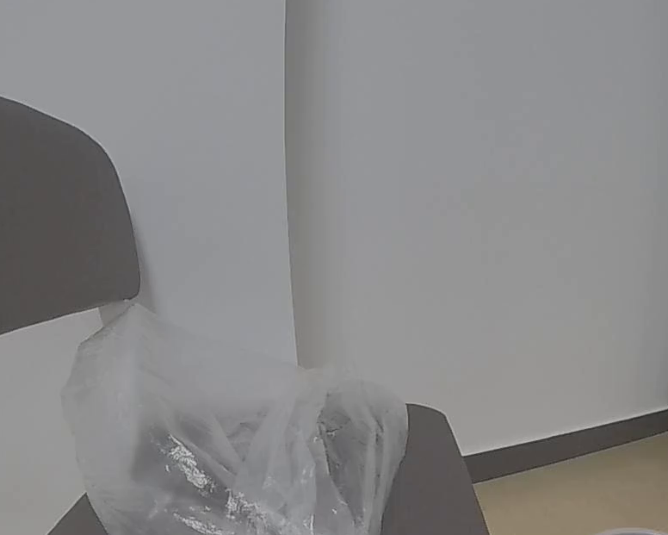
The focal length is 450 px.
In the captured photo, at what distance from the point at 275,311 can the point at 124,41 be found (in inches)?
16.45

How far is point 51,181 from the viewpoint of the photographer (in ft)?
1.385

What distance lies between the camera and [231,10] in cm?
59.4

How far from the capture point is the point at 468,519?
0.940 ft

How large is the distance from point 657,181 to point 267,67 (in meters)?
1.059

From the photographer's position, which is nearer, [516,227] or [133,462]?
[133,462]

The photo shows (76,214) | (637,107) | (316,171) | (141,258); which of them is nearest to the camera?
(76,214)

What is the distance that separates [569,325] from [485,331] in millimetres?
252

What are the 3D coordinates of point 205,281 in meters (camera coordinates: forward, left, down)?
(0.616, 0.174, 0.014)

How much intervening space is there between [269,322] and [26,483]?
1.683 feet

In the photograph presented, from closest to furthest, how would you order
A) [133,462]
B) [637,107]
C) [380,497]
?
[133,462] < [380,497] < [637,107]

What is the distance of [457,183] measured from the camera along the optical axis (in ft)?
3.150

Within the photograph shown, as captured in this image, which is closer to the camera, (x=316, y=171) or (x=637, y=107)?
(x=316, y=171)

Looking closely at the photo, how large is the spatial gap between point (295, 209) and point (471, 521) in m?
0.709

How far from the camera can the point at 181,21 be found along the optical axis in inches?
22.98

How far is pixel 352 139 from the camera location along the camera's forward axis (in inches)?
35.99

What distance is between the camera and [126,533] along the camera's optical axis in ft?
0.850

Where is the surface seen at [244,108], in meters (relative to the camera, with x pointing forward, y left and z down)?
(0.609, 0.120, -0.211)

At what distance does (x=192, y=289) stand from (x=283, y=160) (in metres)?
0.208

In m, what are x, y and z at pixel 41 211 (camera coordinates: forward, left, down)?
(0.404, 0.274, -0.065)

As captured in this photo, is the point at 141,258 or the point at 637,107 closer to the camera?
the point at 141,258

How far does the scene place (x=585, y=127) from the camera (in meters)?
1.004

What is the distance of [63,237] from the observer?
1.419 feet
